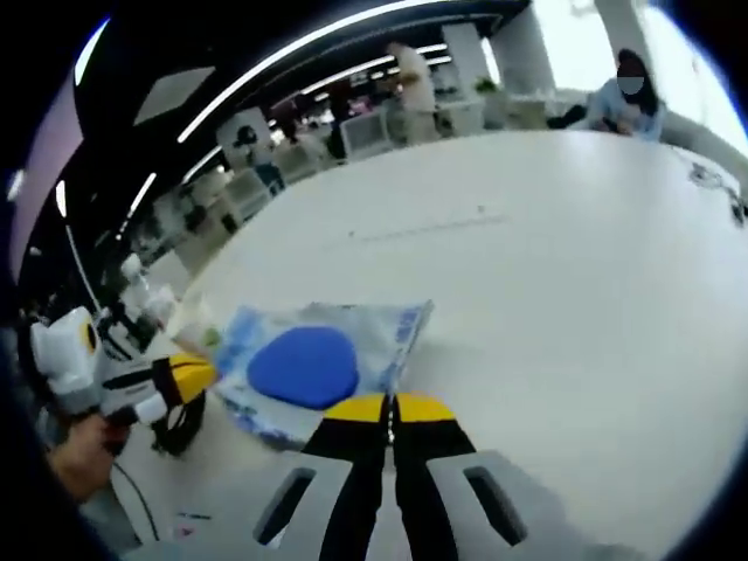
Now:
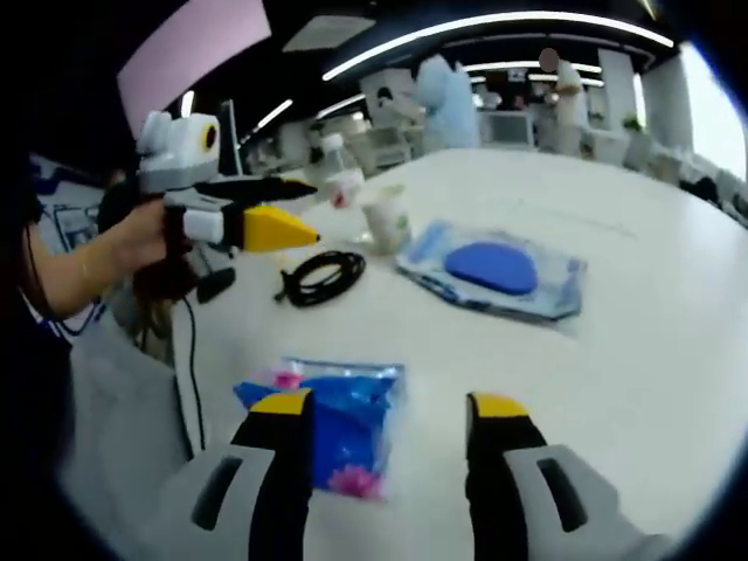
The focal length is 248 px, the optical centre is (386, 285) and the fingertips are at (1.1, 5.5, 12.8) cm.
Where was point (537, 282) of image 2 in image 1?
[356, 375]
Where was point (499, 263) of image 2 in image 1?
[307, 361]
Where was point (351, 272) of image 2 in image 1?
[193, 407]
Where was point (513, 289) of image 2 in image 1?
[320, 401]
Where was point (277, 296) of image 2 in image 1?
[155, 446]
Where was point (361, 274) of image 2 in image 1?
[204, 402]
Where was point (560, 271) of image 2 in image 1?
[386, 346]
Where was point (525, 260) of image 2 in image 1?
[341, 341]
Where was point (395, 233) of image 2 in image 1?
[209, 350]
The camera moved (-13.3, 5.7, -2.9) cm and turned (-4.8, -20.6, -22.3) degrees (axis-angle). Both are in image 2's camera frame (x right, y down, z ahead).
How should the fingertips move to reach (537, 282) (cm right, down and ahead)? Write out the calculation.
In image 1: (356, 375)
Lens distortion: too large to triangulate
Depth ≈ 21.8 cm
Right of the camera ≈ 15.3 cm
Down from the camera ≈ -0.3 cm
From the fingertips = (right, down, depth) - fingertips = (15.3, -0.3, 21.8) - (1.1, 5.5, 12.8) = (14.2, -5.8, 9.0) cm
Between the fingers? no
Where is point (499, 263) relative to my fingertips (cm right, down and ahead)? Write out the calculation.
In image 1: (307, 361)
Lens distortion: too large to triangulate
Depth ≈ 25.2 cm
Right of the camera ≈ 12.5 cm
Down from the camera ≈ -2.4 cm
From the fingertips = (right, down, depth) - fingertips = (12.5, -2.4, 25.2) - (1.1, 5.5, 12.8) = (11.4, -7.9, 12.4) cm
Between the fingers? no
